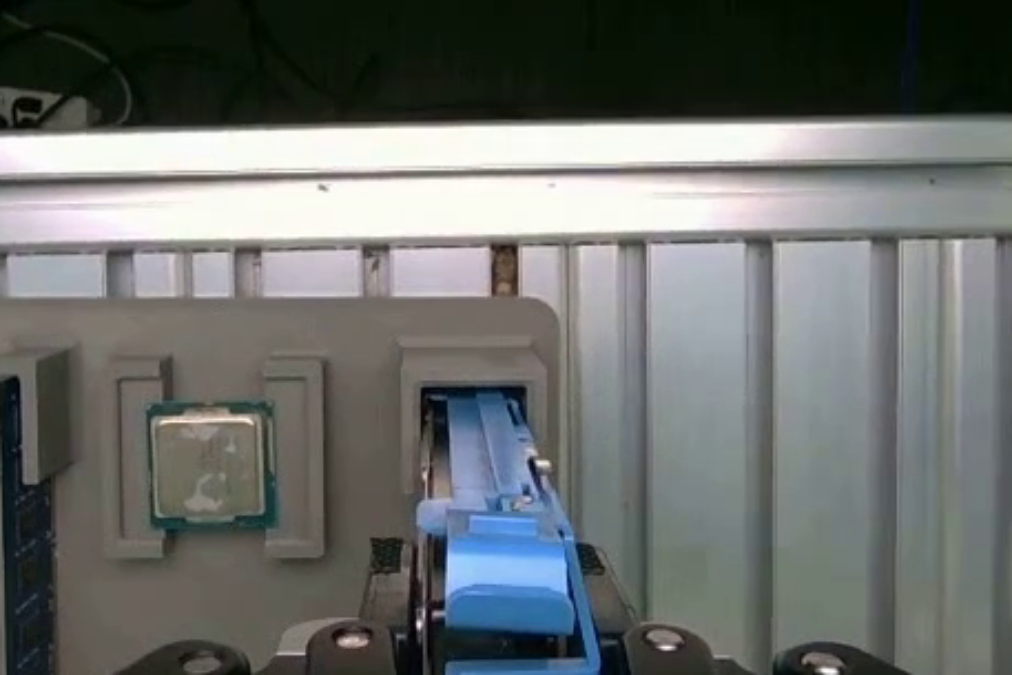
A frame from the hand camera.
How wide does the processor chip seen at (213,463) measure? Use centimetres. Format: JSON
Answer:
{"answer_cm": 3.7}
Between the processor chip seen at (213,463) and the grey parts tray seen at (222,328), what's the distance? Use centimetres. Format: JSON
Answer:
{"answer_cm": 4.0}
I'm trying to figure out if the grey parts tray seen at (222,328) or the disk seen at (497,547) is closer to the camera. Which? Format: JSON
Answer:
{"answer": "disk"}
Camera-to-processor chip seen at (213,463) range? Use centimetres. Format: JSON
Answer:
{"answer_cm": 25.3}
